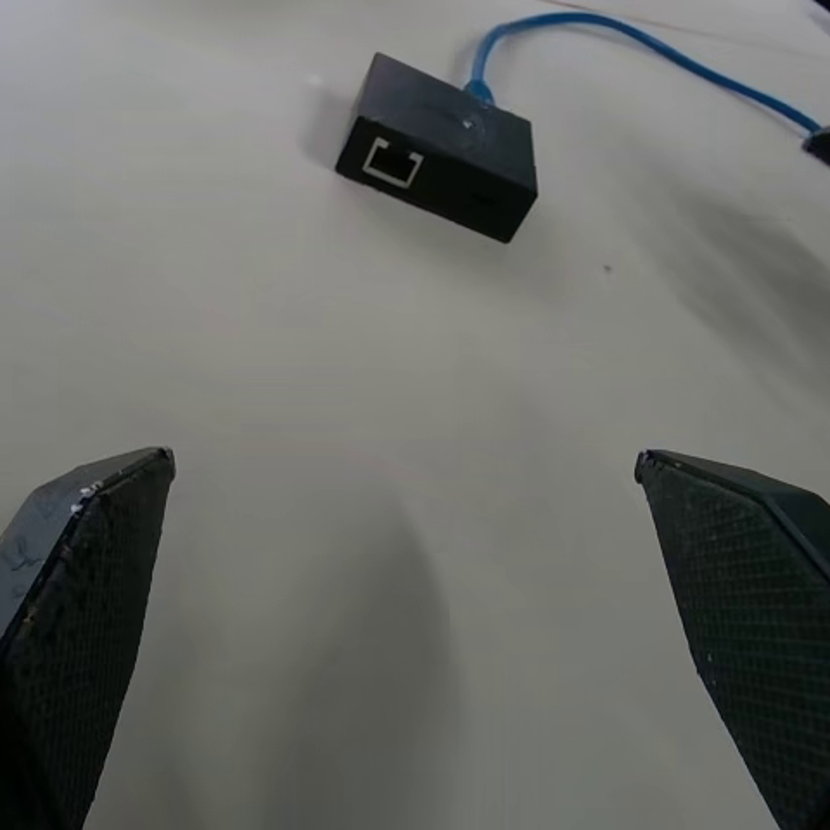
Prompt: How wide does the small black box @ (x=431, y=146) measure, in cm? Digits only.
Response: 5.4

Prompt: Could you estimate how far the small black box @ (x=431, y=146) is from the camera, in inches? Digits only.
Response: 7.1

